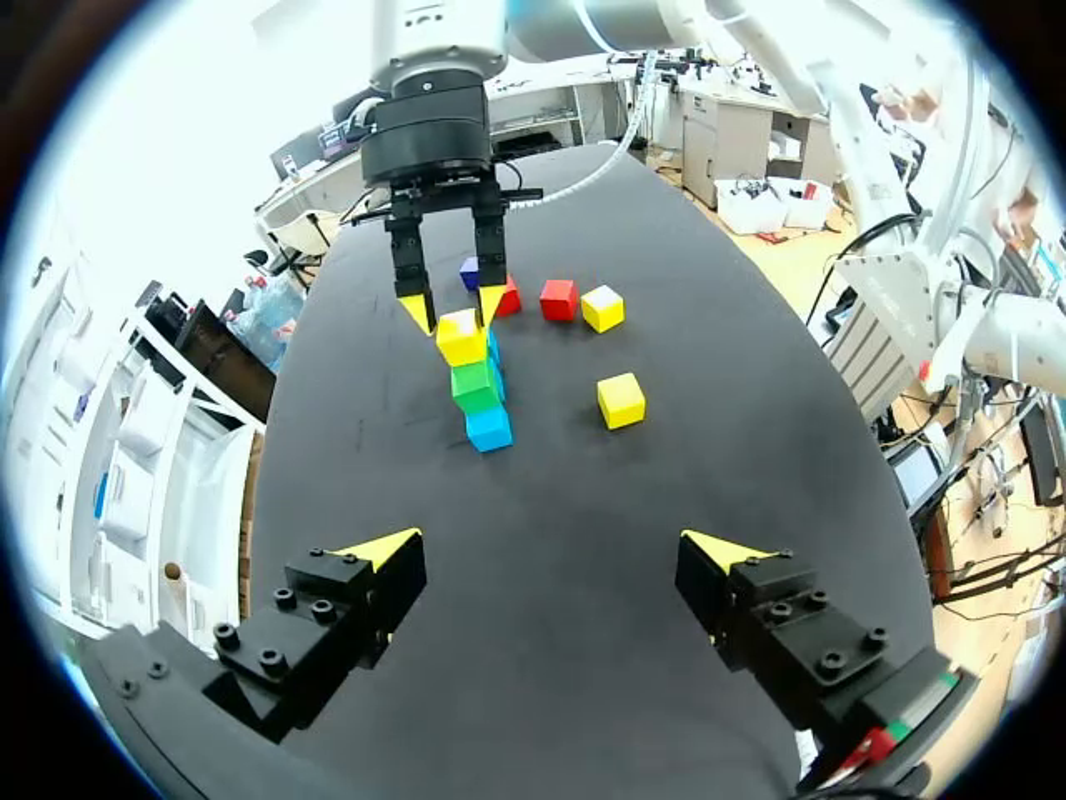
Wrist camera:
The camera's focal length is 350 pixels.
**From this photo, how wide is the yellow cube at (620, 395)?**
~0.034m.

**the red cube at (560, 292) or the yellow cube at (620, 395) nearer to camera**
The yellow cube.

